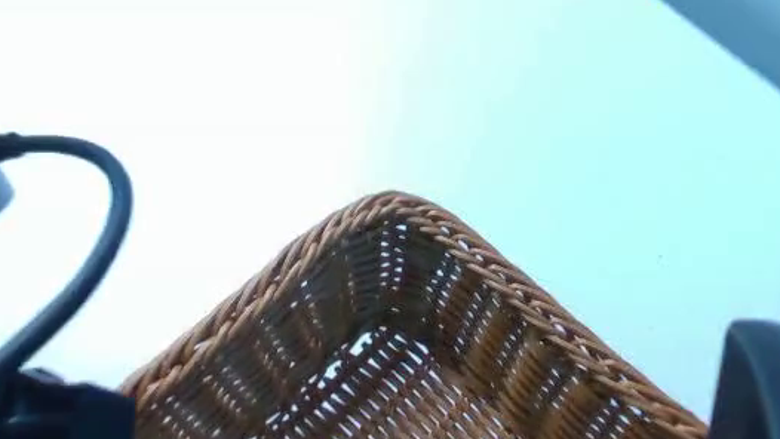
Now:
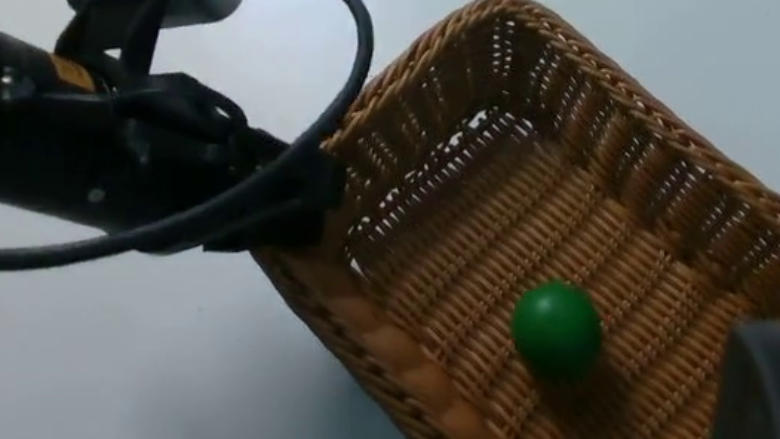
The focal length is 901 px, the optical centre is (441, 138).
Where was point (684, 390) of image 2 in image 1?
out of view
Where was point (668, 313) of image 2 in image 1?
out of view
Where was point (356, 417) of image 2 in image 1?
out of view
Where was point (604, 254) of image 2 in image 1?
out of view
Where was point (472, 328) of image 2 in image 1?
out of view
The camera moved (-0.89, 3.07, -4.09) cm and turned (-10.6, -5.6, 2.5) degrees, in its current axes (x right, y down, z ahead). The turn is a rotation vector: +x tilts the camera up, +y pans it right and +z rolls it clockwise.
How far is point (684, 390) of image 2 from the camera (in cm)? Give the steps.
Match in image 1: out of view, so can't triangulate
Depth by eye ≈ 45.1 cm
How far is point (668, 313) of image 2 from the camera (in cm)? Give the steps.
Match in image 1: out of view, so can't triangulate
Depth by eye ≈ 46.9 cm
